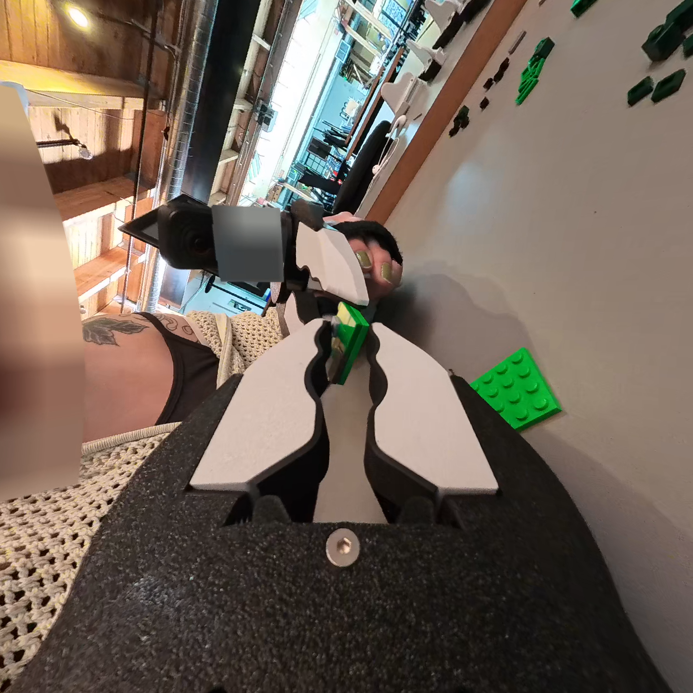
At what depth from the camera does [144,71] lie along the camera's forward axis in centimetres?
380.0

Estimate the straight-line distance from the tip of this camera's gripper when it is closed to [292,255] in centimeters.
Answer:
9.9

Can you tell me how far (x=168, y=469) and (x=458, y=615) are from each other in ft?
0.203

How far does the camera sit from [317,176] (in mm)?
2970

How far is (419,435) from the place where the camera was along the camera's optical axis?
7.4 centimetres

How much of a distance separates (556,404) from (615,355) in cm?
2.4

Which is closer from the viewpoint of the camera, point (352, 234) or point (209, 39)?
point (352, 234)

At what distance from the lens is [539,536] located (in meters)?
0.055

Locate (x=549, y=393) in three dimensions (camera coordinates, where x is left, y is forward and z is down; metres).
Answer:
(-0.076, 0.108, 0.018)

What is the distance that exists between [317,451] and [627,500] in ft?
0.284

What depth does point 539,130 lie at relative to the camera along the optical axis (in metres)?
0.191

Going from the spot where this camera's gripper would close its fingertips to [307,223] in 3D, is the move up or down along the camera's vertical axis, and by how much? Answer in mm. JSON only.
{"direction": "up", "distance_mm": 66}

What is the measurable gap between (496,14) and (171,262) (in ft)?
1.415

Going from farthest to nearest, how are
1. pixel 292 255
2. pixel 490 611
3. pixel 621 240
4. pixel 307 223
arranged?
1. pixel 292 255
2. pixel 307 223
3. pixel 621 240
4. pixel 490 611

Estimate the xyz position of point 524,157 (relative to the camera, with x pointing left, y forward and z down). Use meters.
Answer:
(-0.118, 0.193, -0.125)

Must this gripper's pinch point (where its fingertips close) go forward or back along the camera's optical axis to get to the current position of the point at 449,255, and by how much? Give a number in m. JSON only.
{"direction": "forward", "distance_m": 0.084}

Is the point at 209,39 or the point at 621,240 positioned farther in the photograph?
the point at 209,39

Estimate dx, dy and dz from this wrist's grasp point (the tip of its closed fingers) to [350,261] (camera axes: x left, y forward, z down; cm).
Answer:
(-0.2, 0.3, -3.3)

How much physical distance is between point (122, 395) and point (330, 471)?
0.214 m

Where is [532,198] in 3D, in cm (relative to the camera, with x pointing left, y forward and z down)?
(-10.8, 16.8, -8.5)

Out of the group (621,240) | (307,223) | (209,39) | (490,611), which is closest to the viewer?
(490,611)

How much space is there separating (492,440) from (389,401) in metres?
0.028

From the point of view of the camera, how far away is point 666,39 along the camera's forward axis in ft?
0.407

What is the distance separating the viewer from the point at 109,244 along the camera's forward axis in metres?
4.905

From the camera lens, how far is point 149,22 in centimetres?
352.9

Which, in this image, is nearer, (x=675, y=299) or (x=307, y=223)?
(x=675, y=299)

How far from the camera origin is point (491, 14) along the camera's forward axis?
0.317 meters
